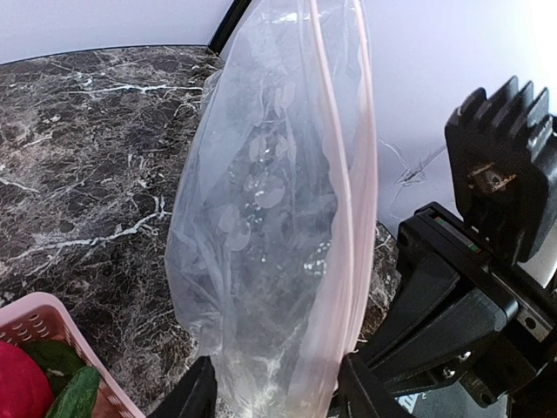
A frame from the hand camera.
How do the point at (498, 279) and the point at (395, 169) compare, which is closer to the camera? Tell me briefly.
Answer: the point at (498, 279)
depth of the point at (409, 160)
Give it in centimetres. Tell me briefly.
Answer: 60.1 cm, roughly.
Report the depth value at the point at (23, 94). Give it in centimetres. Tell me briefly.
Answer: Around 30.5 cm.
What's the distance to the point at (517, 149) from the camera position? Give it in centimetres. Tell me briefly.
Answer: Roughly 5.1 cm from the viewpoint.
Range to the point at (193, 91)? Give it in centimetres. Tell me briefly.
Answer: Estimated at 52.5 cm.
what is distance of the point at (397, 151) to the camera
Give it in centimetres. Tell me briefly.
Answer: Roughly 60.8 cm from the viewpoint.
